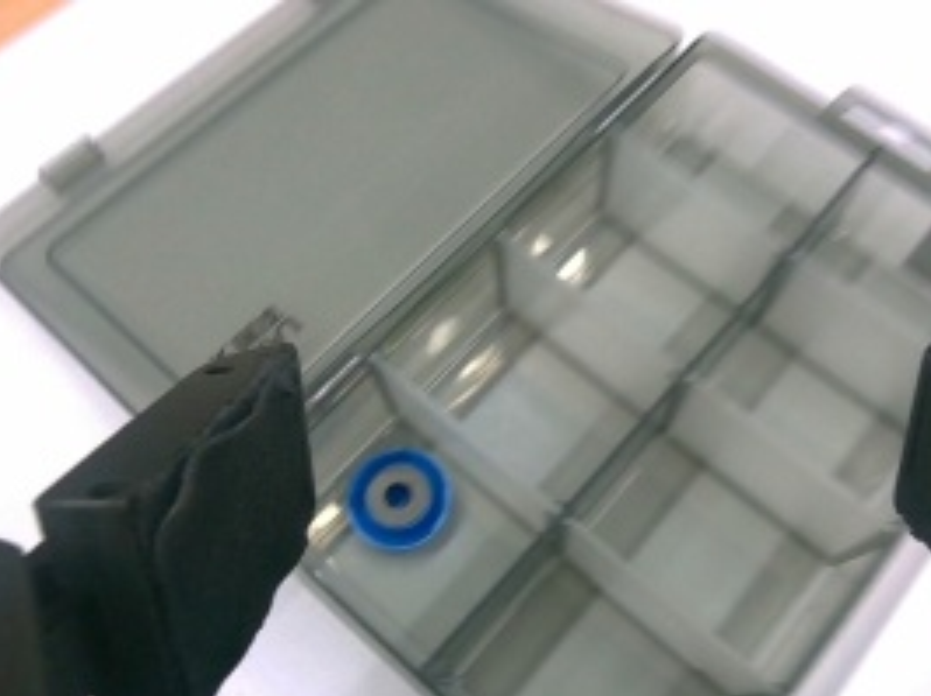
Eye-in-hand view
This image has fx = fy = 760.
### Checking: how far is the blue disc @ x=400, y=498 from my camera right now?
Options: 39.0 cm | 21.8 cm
21.8 cm

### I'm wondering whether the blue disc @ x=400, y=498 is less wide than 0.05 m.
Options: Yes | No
Yes

